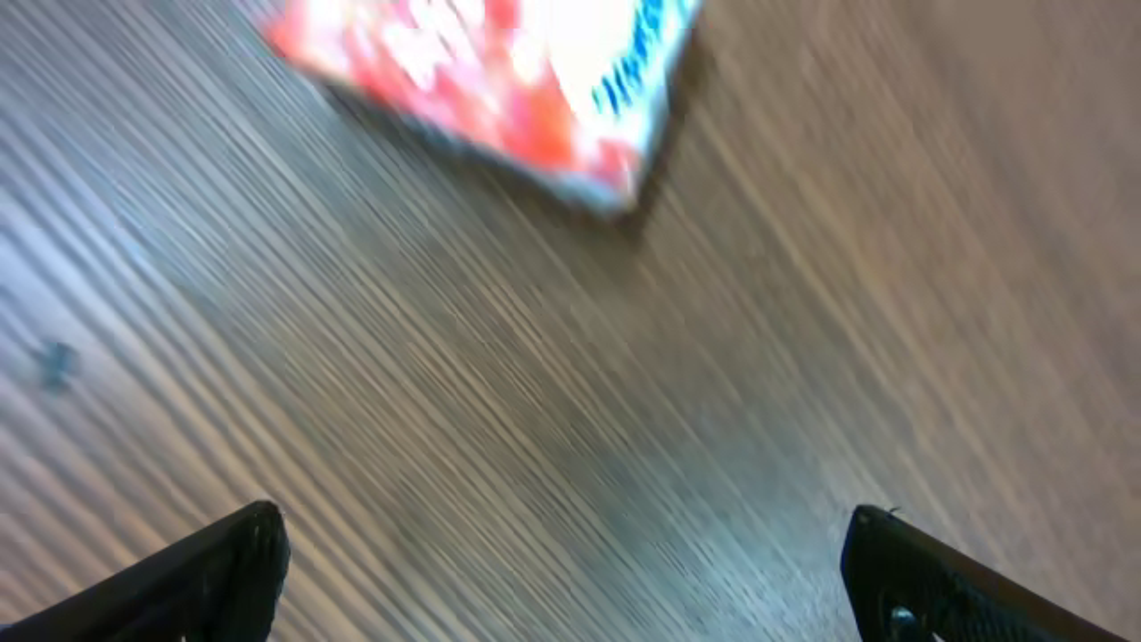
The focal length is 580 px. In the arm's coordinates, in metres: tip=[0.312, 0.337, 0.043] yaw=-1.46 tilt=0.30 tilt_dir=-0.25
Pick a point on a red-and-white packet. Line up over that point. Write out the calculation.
Red-and-white packet: pixel (532, 77)
Going straight down, the gripper lands at: (543, 426)
Offset right in the image ≈ -0.005 m
Offset up in the image ≈ 0.075 m
Image right, in the arm's axes = (cos(yaw), sin(yaw)) = (cos(-1.46), sin(-1.46)) = (0.111, -0.994)
Image up, in the arm's axes = (-sin(yaw), cos(yaw)) = (0.994, 0.111)
Move = offset right × image right + offset up × image up = -0.005 × (0.111, -0.994) + 0.075 × (0.994, 0.111) = (0.074, 0.013) m
New position = tip + move = (0.312, 0.337) + (0.074, 0.013) = (0.386, 0.350) m
Length of the move = √(0.074² + 0.013²) = 0.075 m
Already lined up (within 0.02 m)? 0.075 ≥ 0.02, so no
